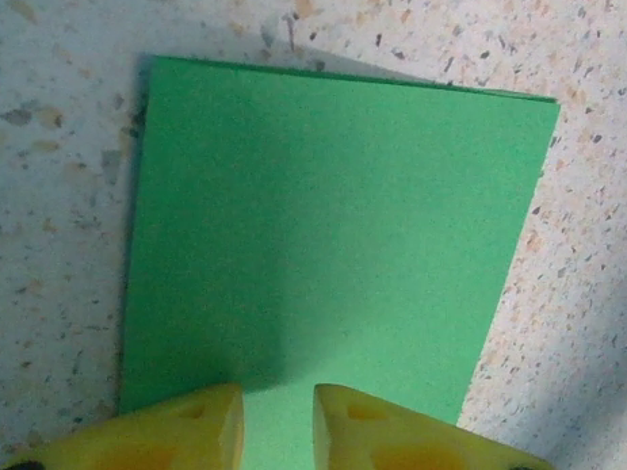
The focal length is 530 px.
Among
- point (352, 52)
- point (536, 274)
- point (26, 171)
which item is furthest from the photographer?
point (536, 274)

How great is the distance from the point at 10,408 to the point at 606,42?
0.458ft

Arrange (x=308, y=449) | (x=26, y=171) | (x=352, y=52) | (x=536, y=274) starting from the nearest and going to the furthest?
(x=26, y=171) < (x=352, y=52) < (x=308, y=449) < (x=536, y=274)

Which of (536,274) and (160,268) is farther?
(536,274)

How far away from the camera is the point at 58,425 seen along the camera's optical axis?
0.072 m

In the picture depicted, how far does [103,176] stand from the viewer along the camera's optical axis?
63 millimetres

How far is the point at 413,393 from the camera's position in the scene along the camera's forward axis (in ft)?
0.419

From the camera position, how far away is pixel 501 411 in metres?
0.168

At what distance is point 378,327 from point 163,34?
2.77 inches

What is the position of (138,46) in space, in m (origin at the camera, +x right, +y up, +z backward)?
(-0.021, 0.022, -0.060)

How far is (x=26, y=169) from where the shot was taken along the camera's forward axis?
0.057 m

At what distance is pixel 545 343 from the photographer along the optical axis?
169 mm

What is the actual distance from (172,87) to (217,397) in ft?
0.154

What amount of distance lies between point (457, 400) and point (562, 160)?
0.066 m

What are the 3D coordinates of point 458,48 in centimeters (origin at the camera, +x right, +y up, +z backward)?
(2.6, 3.3, -9.5)

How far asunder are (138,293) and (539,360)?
141 mm

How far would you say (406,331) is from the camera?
115 millimetres

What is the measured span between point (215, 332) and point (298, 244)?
0.062 ft

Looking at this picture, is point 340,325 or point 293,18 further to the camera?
point 340,325

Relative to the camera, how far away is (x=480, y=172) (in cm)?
10.8

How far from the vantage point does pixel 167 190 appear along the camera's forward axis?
67mm

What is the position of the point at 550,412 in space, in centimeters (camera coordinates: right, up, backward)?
(8.4, -6.3, -19.6)

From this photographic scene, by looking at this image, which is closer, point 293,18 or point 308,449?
point 293,18
